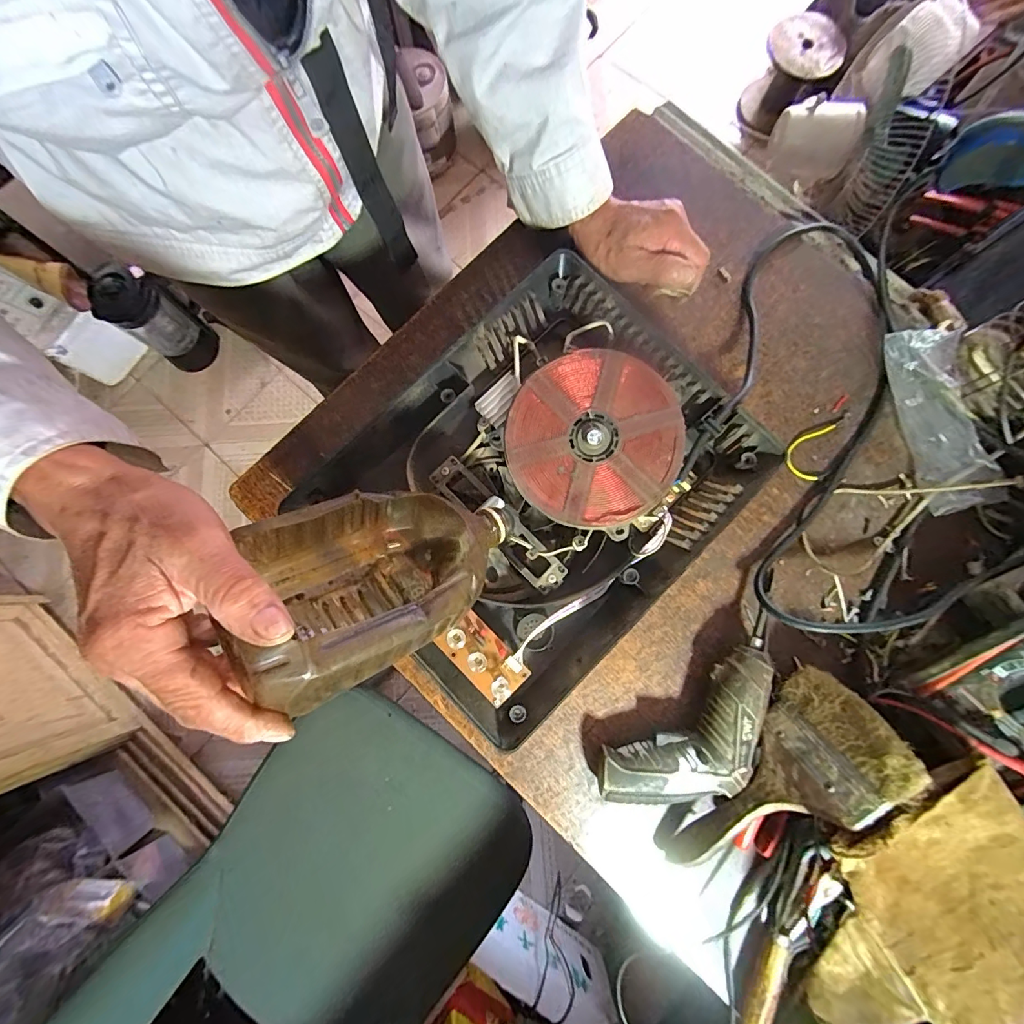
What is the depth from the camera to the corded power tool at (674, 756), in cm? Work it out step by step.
Opposite edges: (608, 801), (770, 657)
Real span parallel to the image plane ≈ 18.3 cm
Span in the image = √((770 - 608)² + (801 - 657)²) = 217 px
Focal length ≈ 440 px
Depth = focal length × real span / span in the image = 440 × 18.3 / 217 = 37.1 cm
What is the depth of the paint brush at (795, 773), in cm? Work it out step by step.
Opposite edges: (838, 679), (671, 863)
Real span parallel to the image plane ≈ 19.7 cm
Span in the image = √((838 - 671)² + (863 - 679)²) = 248 px
Depth = focal length × real span / span in the image = 440 × 19.7 / 248 = 35.0 cm
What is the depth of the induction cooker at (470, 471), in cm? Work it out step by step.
Opposite edges: (423, 660), (708, 375)
Real span parallel to the image plane ≈ 36.0 cm
Span in the image = √((708 - 423)² + (660 - 375)²) = 403 px
Depth = focal length × real span / span in the image = 440 × 36.0 / 403 = 39.3 cm
